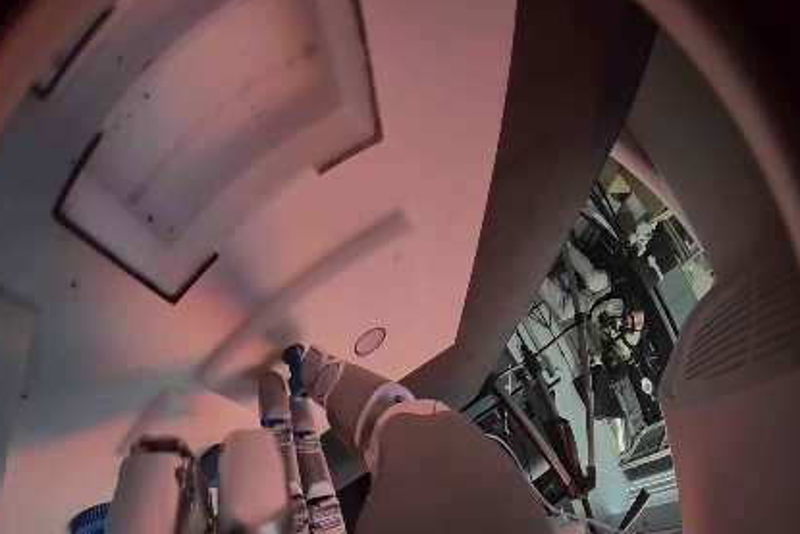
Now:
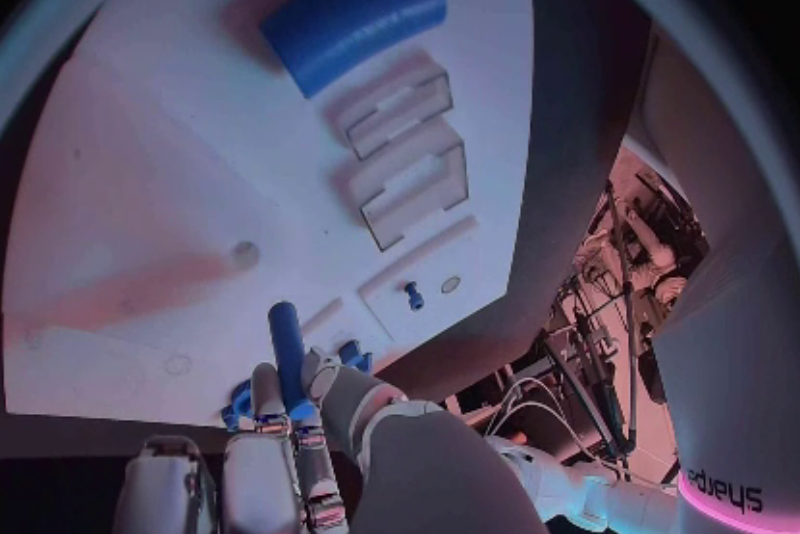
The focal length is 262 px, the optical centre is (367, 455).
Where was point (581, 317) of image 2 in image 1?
[529, 354]
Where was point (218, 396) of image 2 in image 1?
[62, 529]
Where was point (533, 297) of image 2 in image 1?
[485, 342]
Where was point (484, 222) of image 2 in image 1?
[425, 232]
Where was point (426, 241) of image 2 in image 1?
[315, 272]
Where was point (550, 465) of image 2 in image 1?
out of view
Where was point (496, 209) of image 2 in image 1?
[446, 207]
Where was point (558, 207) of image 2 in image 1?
[533, 217]
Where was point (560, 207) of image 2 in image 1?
[535, 217]
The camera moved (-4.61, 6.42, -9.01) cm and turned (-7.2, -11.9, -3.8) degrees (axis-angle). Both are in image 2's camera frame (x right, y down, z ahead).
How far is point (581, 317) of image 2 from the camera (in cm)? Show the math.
In image 1: (529, 354)
Lens distortion: too large to triangulate
Depth ≈ 57.1 cm
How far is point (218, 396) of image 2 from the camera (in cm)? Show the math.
In image 1: (62, 529)
Lens distortion: too large to triangulate
Depth ≈ 25.4 cm
